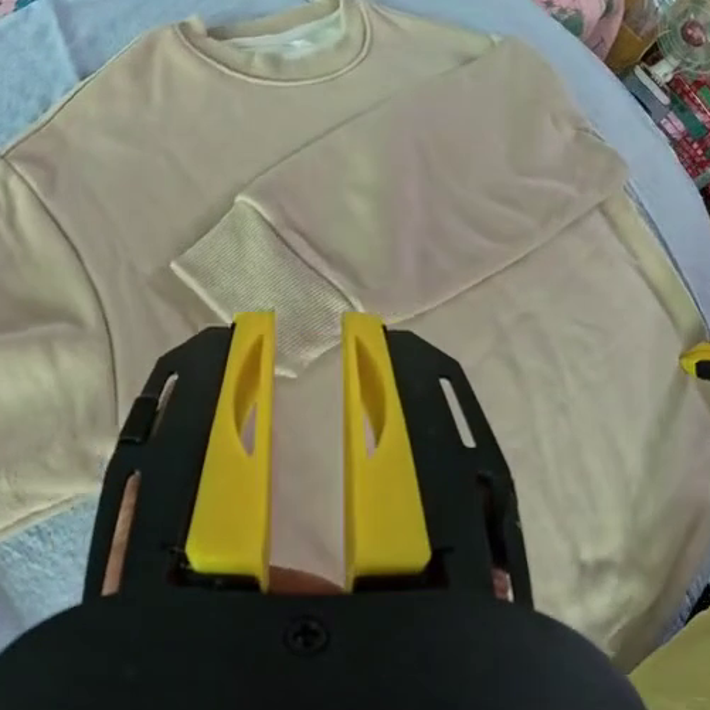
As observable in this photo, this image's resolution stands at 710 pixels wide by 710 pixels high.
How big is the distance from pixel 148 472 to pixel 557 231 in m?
0.461

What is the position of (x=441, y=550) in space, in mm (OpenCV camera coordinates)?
(16, 35, 67)

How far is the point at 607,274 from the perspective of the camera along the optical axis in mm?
422

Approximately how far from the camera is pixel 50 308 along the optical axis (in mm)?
229

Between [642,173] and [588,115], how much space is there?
0.425 feet

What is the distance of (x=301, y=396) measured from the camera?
0.283 metres

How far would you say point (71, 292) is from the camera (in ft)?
0.769

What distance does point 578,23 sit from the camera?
98.1 cm

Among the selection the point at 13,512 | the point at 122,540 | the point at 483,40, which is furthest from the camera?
the point at 483,40

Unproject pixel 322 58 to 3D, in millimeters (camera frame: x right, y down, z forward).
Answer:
(-28, -331, 371)

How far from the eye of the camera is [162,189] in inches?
10.92

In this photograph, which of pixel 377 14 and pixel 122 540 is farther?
pixel 377 14

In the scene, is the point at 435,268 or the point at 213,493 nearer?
the point at 213,493

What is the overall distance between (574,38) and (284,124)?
2.535 ft

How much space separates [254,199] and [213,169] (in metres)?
0.052

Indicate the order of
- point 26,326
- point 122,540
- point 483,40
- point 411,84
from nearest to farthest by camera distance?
point 122,540 → point 26,326 → point 411,84 → point 483,40

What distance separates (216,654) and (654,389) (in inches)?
20.55

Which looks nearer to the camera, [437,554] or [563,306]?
[437,554]

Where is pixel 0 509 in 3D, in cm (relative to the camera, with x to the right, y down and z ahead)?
(-21.7, 10.4, 17.6)

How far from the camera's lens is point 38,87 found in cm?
27.0

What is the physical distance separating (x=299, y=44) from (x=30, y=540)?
542mm

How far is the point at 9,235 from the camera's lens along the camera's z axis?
0.748 feet

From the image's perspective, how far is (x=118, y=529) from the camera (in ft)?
0.204
